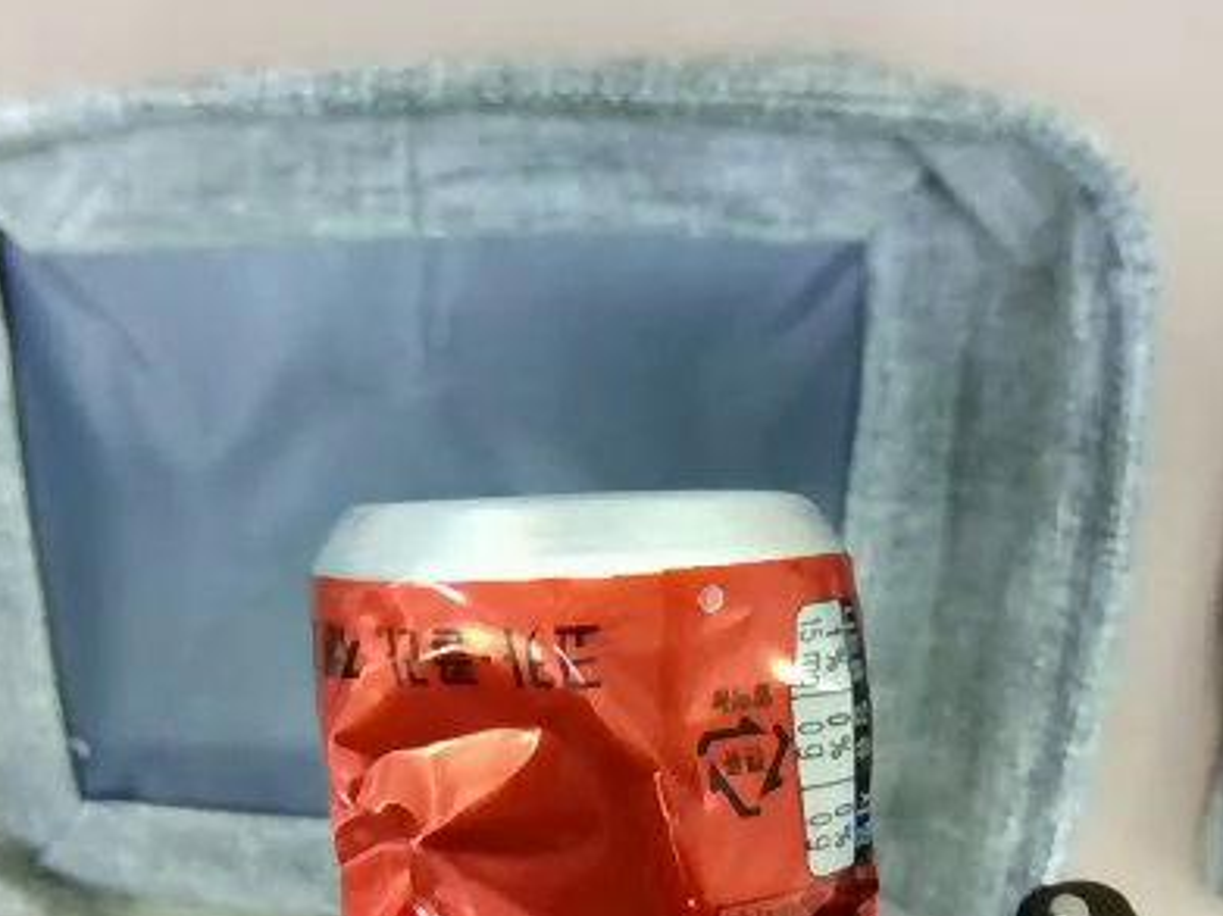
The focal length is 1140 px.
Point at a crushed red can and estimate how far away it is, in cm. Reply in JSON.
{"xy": [595, 701], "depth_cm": 9.1}
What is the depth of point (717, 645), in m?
0.093
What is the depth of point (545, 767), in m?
0.091
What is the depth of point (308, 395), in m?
0.265
